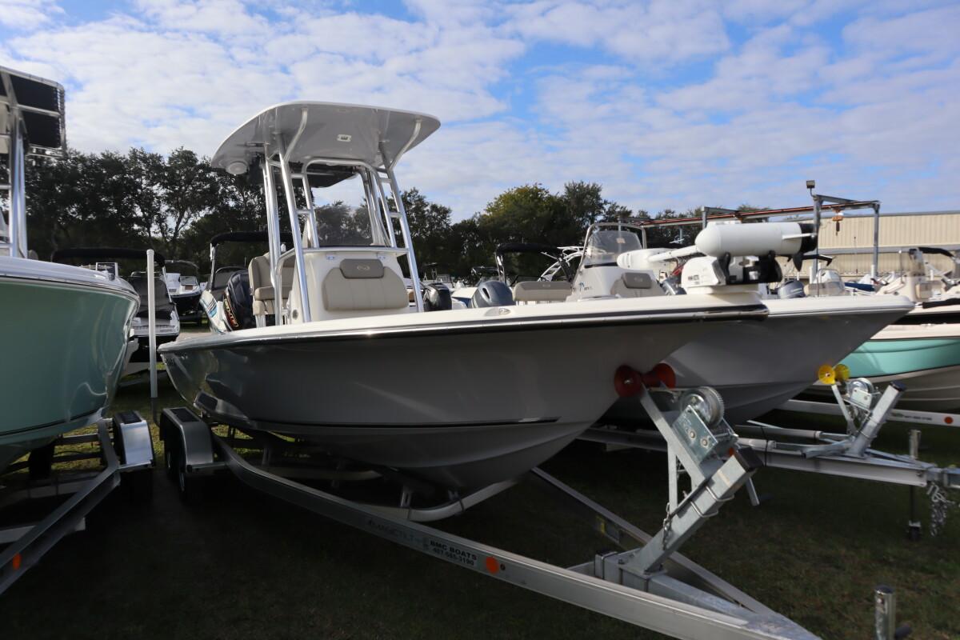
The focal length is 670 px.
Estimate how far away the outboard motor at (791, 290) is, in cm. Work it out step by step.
Opposite edges: (777, 290), (804, 288)
Physical size ≈ 24.9 cm
Apparent size = √((804 − 777)² + (290 − 288)²) = 27 px
Distance from the camera = focal length × physical size ÷ apparent size = 670 × 24.9 ÷ 27 = 617.9 cm
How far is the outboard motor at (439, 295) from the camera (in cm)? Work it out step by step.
Opposite edges: (422, 297), (452, 297)
Physical size ≈ 20.4 cm
Apparent size = 452 − 422 = 30 px
Distance from the camera = focal length × physical size ÷ apparent size = 670 × 20.4 ÷ 30 = 455.6 cm
